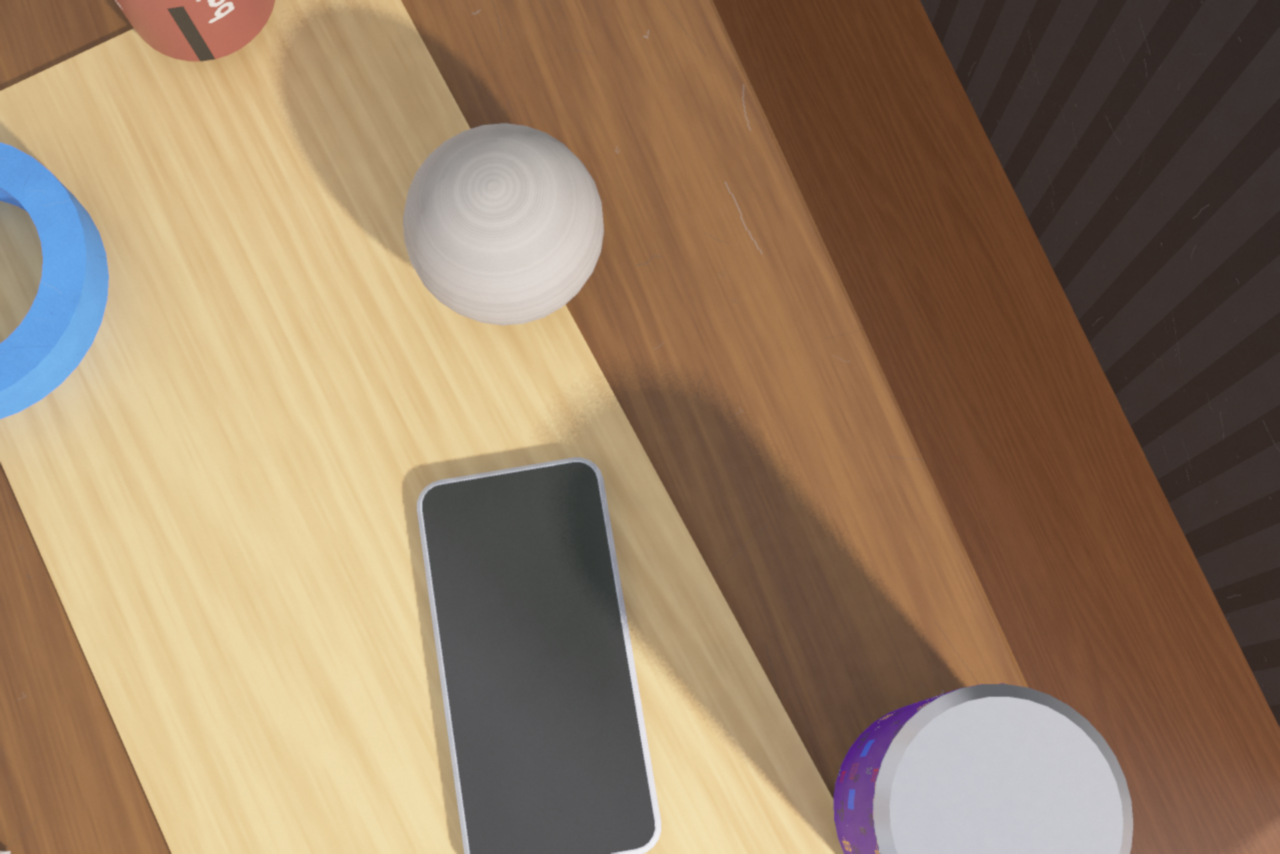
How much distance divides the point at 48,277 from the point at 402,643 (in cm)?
18.9

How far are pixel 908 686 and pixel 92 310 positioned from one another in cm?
33.5

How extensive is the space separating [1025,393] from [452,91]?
2.673 ft

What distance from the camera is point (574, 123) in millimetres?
601

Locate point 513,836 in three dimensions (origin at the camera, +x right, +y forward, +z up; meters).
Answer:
(-0.044, 0.528, -0.143)

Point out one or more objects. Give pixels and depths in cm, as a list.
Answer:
- phone [537,663]: 54.1 cm

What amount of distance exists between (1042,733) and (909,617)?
4.83 inches

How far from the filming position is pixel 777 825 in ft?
1.757

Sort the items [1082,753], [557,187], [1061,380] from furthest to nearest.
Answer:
[1061,380], [557,187], [1082,753]

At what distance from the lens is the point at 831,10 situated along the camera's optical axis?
138.9 cm

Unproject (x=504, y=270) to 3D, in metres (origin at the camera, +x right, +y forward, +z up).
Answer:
(-0.047, 0.520, 0.054)

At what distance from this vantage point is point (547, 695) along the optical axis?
0.539 meters

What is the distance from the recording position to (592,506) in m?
0.554

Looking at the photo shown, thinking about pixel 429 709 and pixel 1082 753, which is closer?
pixel 1082 753

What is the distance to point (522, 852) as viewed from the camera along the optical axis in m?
0.526

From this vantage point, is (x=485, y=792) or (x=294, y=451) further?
(x=294, y=451)

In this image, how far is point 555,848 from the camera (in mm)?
527

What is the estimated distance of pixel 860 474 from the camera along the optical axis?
1.860 ft
